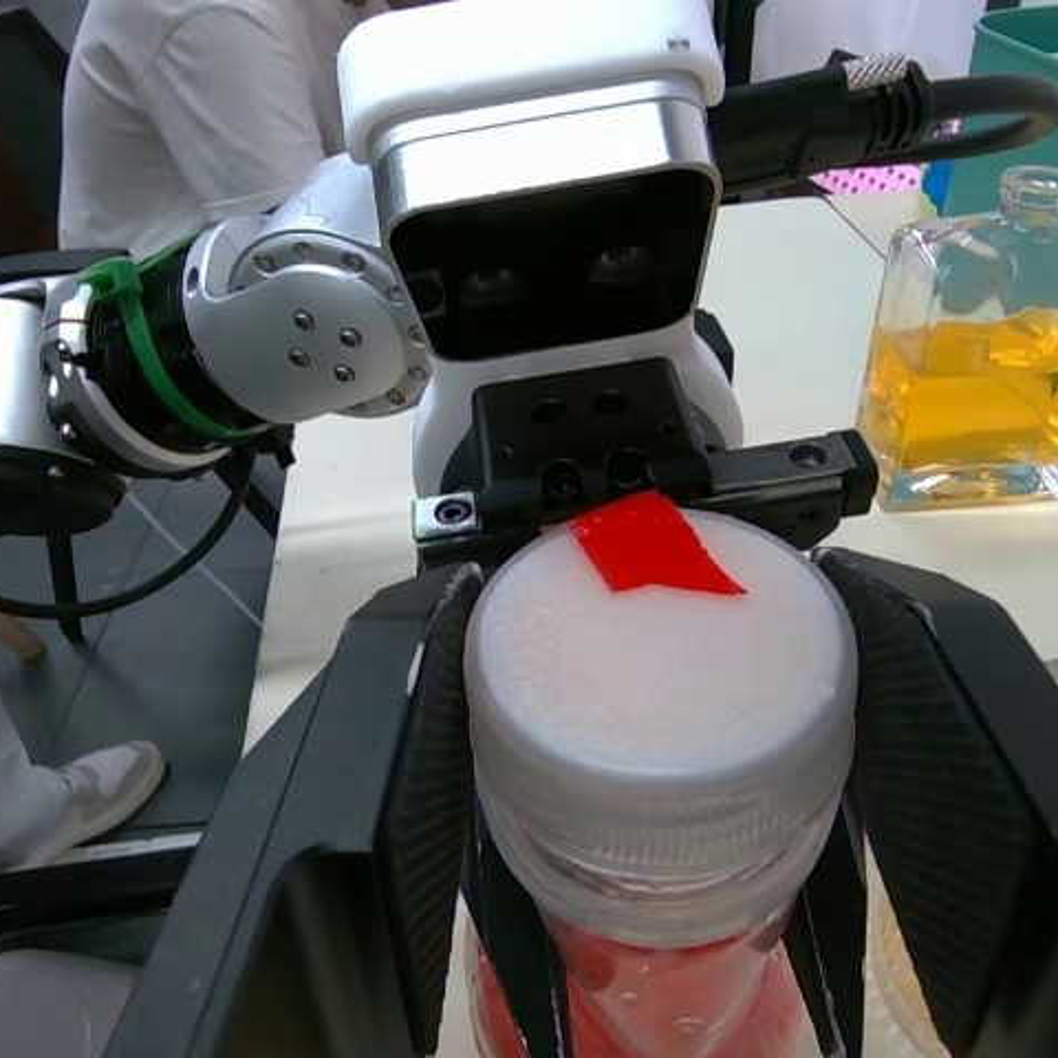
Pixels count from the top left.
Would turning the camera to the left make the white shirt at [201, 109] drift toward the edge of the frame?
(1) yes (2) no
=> 2
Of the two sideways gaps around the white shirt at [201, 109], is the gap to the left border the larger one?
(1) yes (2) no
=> 2
